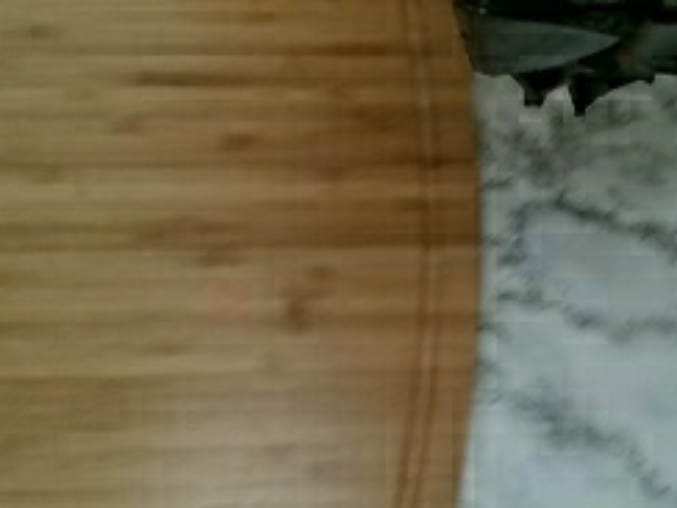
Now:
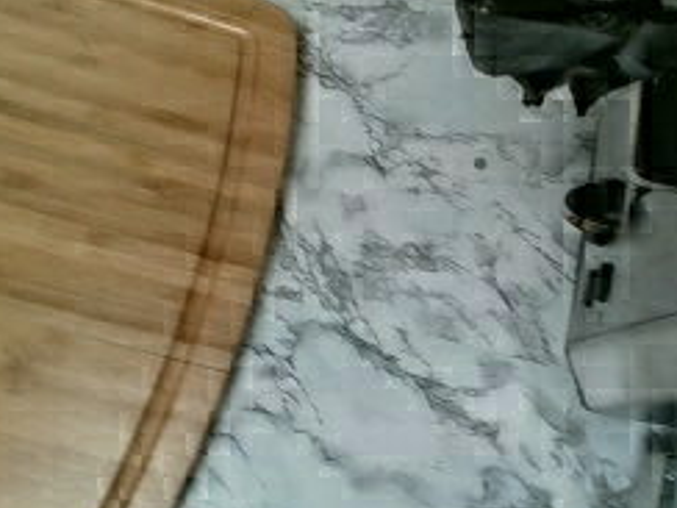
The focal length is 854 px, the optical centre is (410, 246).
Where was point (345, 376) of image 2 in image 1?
[575, 244]
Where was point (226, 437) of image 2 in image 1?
[487, 328]
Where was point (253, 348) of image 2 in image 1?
[487, 240]
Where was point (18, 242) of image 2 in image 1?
[256, 199]
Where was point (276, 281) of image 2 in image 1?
[486, 175]
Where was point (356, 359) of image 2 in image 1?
[578, 226]
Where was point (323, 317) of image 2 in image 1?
[537, 197]
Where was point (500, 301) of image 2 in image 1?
out of view
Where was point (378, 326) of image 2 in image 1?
[588, 190]
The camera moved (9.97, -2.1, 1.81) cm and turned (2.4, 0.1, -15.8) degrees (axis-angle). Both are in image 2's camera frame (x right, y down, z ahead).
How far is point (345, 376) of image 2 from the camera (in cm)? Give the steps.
Same point in image 1: (575, 244)
Lens distortion: small
With the camera's turn undone = (575, 244) rotated by (-2.4, -0.1, 15.8) degrees = (563, 324)
Disparity in x = 563 - 345 = 218 px
Pixels from centre = 563 - 410 = 153 px
Depth = (focal length * move right - pixels from centre * move ahead) / disparity = (854 * 9.97 - 153 * 1.81) / 218 = (8514.38 - 276.93) / 218 = 8237.45 / 218 = 37.8 cm
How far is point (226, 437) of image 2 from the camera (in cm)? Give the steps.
Same point in image 1: (487, 328)
Lens distortion: small
With the camera's turn undone = (487, 328) rotated by (-2.4, -0.1, 15.8) degrees = (456, 382)
Disparity in x = 456 - 226 = 230 px
Pixels from centre = 456 - 410 = 46 px
Depth = (focal length * move right - pixels from centre * move ahead) / disparity = (854 * 9.97 - 46 * 1.81) / 230 = (8514.38 - 83.26) / 230 = 8431.12 / 230 = 36.7 cm
